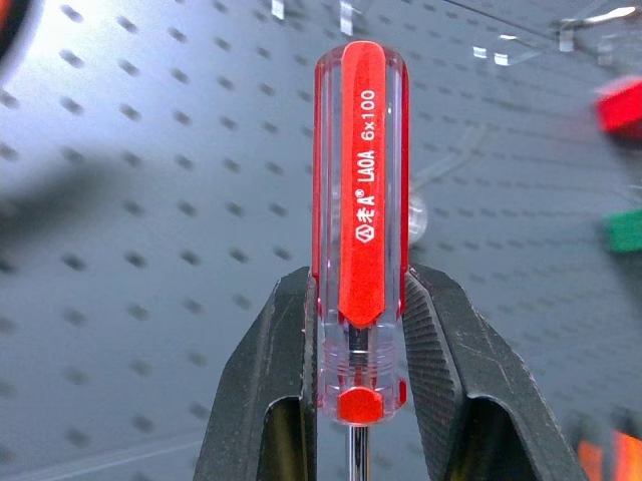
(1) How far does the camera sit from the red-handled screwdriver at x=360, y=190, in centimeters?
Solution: 8.8
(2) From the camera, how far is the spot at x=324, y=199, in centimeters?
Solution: 9.3
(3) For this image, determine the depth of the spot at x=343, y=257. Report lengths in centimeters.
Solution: 8.8
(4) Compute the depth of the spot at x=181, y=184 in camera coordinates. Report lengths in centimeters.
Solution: 20.8
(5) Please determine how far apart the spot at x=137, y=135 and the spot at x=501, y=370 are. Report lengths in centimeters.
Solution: 20.2
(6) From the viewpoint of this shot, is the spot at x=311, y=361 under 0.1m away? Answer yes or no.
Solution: Yes
